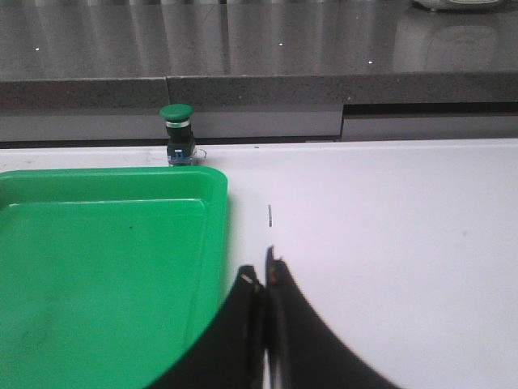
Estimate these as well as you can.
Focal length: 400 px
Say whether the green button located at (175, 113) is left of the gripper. Yes.
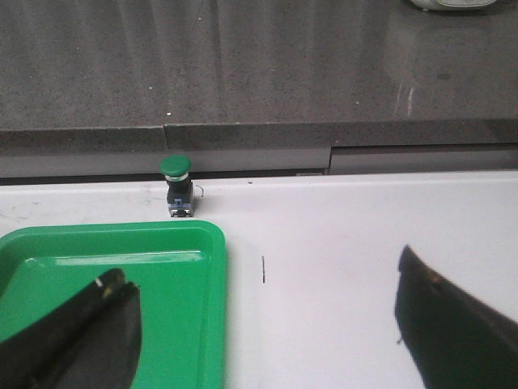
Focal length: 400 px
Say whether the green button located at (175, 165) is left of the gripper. Yes.
